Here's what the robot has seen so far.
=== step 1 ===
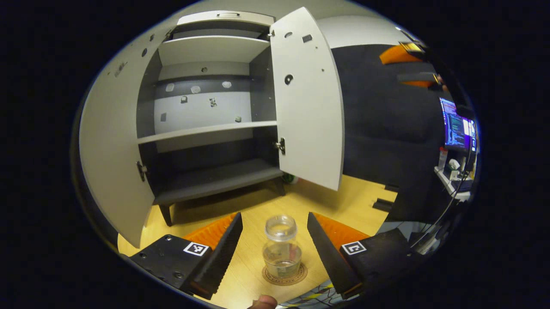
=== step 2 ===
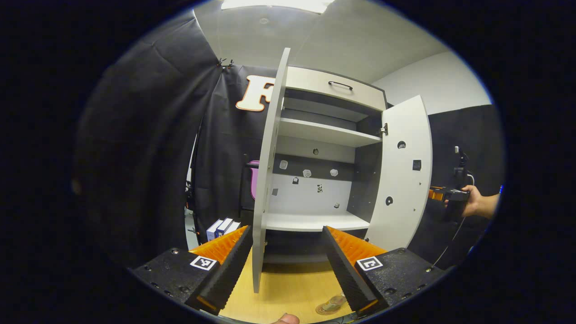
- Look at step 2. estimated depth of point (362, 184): 0.661m.
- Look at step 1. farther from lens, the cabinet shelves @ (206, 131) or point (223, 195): Point (223, 195).
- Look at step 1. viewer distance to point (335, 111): 0.272m.
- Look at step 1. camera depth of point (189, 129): 0.315m.
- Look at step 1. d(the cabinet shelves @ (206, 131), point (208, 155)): 0.292m.
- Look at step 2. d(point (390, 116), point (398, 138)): 0.127m.
